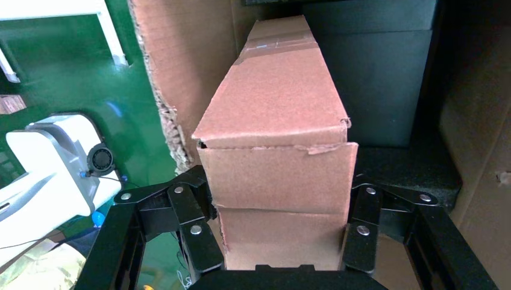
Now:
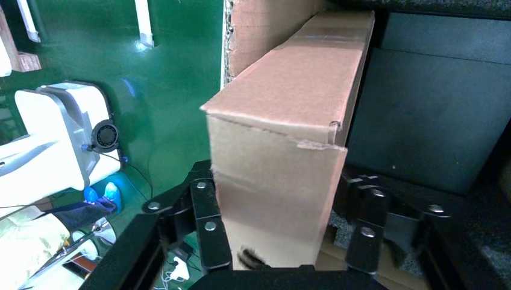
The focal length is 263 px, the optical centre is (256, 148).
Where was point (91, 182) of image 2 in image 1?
[96, 206]
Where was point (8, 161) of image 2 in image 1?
[12, 201]
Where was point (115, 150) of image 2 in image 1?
[113, 171]
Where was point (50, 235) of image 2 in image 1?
[68, 264]
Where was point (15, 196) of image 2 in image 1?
[25, 232]
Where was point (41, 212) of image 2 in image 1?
[55, 243]
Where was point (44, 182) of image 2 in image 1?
[51, 214]
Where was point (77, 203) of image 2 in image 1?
[87, 229]
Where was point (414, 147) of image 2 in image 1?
[356, 114]
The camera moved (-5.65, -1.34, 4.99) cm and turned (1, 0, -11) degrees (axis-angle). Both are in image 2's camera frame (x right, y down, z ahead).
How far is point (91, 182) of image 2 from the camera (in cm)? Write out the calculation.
In image 1: (96, 206)
Lens distortion: small
With the camera's turn undone = (96, 206) rotated by (-1, 0, 11) degrees = (87, 179)
Shift in x = 87 - 91 = -4 px, too small to triangulate
Depth by eye ~ 164.9 cm
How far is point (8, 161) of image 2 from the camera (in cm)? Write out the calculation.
In image 1: (12, 201)
Lens distortion: small
With the camera's turn undone = (12, 201) rotated by (-1, 0, 11) degrees = (5, 158)
Shift in x = 5 - 8 = -3 px, too small to triangulate
Depth by eye ~ 128.5 cm
